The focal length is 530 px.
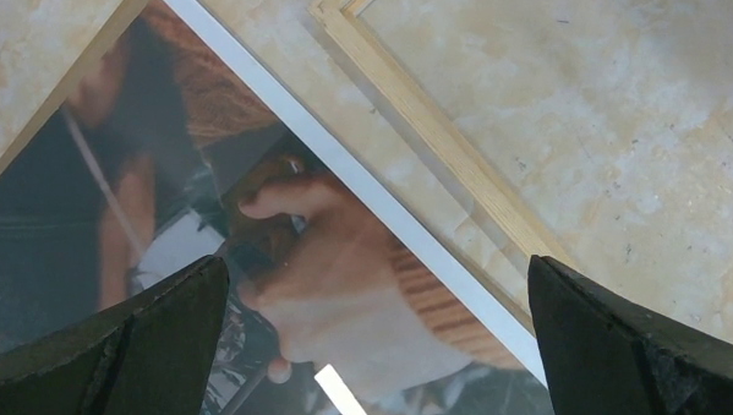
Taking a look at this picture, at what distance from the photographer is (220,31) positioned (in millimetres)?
358

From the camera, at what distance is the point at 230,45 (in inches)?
14.03

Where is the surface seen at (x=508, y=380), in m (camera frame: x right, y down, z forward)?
(0.085, 0.104, 0.318)

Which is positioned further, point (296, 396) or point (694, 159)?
point (296, 396)

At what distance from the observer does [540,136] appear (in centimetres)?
32.0

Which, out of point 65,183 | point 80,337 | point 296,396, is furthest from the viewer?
point 65,183

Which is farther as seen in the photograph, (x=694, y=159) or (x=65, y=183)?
(x=65, y=183)

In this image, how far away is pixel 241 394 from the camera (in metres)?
0.351

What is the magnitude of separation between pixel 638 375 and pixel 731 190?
0.906ft

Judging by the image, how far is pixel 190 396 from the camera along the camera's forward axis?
11.9cm

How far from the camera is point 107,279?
371 millimetres

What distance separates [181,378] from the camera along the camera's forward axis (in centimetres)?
11.3

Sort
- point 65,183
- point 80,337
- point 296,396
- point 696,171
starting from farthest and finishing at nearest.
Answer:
point 65,183, point 296,396, point 696,171, point 80,337

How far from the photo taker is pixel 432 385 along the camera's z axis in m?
0.327

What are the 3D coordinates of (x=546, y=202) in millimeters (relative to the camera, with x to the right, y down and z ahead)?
(109, -3, 319)

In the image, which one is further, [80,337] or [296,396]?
[296,396]

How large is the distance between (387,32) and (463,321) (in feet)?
0.619

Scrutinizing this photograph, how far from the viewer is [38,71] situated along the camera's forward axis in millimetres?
388

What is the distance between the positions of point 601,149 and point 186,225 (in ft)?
0.889

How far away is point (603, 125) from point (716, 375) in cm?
27.7

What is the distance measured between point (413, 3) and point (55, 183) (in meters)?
0.280

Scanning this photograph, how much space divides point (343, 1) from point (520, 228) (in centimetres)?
18.5

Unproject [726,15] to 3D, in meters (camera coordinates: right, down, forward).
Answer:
(0.211, -0.113, 0.300)
